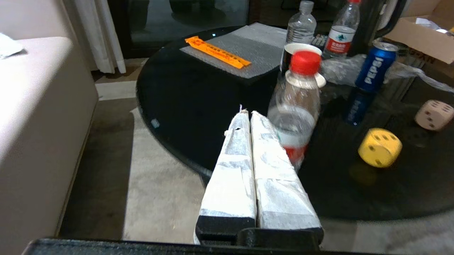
What gripper opening do I need for the red cap at column 306, row 59 (mm)? Roughly is fine. Write numbers in words.
=> thirty-two millimetres
